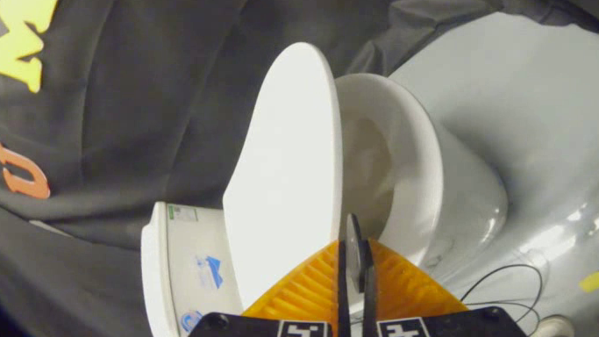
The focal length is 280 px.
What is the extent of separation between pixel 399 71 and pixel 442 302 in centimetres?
79.1

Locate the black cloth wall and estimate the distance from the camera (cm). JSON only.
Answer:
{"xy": [178, 31], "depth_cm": 55.6}

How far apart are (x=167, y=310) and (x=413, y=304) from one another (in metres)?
0.449

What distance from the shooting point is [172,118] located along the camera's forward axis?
29.22 inches

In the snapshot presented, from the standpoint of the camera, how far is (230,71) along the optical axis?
690 millimetres

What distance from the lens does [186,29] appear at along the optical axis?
559mm

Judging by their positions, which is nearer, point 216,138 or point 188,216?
point 188,216

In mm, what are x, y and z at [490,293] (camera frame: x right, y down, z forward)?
(345, 299, 402)

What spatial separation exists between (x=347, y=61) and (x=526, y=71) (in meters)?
0.510

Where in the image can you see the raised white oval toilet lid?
(288, 163)

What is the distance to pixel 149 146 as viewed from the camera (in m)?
0.791

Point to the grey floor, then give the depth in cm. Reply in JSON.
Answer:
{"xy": [574, 127], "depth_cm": 32.3}

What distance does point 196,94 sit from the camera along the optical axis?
2.329 feet

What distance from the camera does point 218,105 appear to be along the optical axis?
761mm

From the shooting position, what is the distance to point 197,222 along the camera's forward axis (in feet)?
1.823

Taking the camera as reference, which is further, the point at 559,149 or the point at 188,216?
the point at 188,216

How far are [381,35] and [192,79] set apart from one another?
1.802 ft

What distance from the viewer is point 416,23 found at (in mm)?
620

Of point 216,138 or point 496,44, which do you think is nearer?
point 496,44

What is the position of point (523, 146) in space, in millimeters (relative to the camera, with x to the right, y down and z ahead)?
(423, -35, 416)
